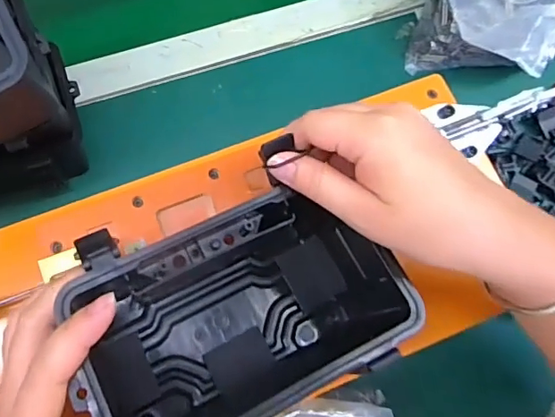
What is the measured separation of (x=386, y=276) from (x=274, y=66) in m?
0.27

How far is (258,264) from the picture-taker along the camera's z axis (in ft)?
1.14

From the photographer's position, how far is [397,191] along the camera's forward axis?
257 mm

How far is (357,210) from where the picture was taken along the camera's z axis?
10.61 inches

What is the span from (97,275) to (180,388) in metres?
0.10

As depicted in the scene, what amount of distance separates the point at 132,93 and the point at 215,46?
9.7 centimetres

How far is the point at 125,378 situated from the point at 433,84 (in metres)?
0.32

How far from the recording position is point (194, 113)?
465 millimetres

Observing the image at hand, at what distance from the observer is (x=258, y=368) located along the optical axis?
0.33 meters

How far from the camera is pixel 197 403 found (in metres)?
0.31

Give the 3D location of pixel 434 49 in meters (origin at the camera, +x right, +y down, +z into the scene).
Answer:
(0.143, -0.152, 0.494)

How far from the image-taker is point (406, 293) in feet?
0.96

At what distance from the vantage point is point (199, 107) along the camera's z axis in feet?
1.52

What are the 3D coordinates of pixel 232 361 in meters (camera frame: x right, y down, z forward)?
(-0.031, 0.094, 0.326)

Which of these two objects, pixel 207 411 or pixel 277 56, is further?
pixel 277 56

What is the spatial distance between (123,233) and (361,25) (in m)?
0.33

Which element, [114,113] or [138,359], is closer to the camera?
[138,359]

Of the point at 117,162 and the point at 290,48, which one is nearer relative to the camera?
the point at 117,162

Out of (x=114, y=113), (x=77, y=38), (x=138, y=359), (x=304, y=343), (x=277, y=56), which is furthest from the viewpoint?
(x=77, y=38)

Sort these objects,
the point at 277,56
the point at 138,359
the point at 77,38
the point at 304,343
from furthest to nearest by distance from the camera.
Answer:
the point at 77,38 → the point at 277,56 → the point at 304,343 → the point at 138,359

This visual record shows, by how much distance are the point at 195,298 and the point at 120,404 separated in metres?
0.08

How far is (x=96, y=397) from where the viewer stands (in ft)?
0.76

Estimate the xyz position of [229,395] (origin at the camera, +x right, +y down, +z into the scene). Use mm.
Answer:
(-32, 112, 320)
